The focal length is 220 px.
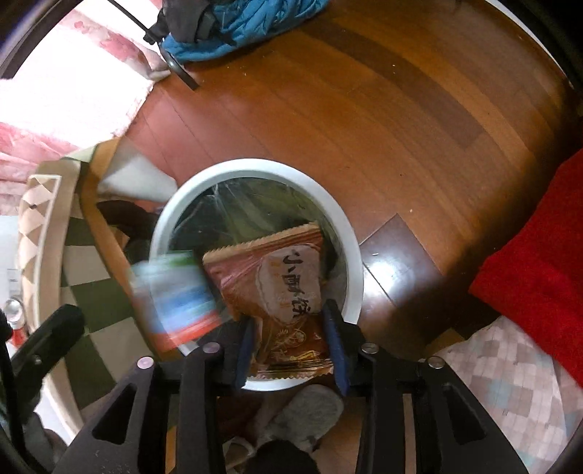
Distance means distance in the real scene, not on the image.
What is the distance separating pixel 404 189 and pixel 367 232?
123mm

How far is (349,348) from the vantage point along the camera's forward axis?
3.10 inches

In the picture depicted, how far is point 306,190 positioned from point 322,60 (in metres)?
0.537

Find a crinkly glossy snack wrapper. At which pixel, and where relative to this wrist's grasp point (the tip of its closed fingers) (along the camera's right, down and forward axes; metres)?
(288, 288), offset (-0.002, -0.018, -0.029)

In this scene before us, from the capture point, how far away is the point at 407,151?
40.6 cm

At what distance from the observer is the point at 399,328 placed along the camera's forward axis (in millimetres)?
410

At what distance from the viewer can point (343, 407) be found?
41.6 centimetres

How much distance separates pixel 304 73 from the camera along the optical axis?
1.536ft

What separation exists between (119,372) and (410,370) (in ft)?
0.991

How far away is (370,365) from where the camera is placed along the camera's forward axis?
2.70 inches

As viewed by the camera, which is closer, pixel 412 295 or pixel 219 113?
pixel 412 295

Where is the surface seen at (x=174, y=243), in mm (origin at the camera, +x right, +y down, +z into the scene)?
(-145, -6, 259)

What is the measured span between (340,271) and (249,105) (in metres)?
0.532

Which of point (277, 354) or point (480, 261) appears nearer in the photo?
point (277, 354)

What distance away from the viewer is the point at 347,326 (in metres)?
0.092

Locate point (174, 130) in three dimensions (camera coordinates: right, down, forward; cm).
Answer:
(-36.8, -37.6, 58.5)

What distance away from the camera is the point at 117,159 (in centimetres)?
34.4

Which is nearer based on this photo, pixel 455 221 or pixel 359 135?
pixel 455 221
